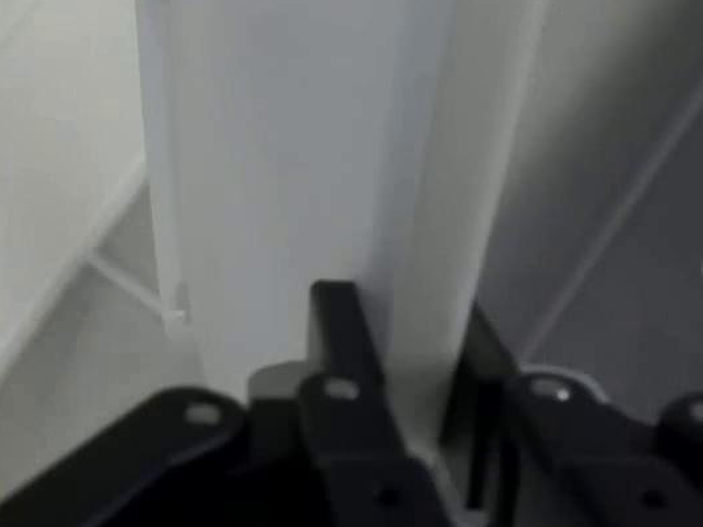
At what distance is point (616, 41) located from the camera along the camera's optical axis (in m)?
0.599

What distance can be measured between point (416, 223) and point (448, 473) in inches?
1.57

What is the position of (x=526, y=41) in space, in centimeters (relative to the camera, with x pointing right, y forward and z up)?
(2.0, 11.8, 2.6)

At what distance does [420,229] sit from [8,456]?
382 mm

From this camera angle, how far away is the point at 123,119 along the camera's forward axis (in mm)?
494

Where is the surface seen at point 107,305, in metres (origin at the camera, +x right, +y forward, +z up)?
(-0.123, 0.477, -0.021)

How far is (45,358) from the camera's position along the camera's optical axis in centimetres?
47.0

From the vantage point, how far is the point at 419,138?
128 mm

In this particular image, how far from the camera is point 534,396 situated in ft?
0.427

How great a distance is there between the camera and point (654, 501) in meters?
0.103

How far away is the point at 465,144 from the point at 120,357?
37.3 cm

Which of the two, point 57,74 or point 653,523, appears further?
point 57,74

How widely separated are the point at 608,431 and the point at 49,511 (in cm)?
6.8

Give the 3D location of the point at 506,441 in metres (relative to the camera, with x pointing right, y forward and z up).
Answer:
(0.019, 0.127, -0.022)

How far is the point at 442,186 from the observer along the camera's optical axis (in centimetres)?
13.1

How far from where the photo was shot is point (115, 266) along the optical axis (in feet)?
1.576

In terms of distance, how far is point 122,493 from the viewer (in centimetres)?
10.2

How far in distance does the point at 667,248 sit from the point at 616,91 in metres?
0.096

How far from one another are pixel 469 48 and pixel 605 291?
467mm
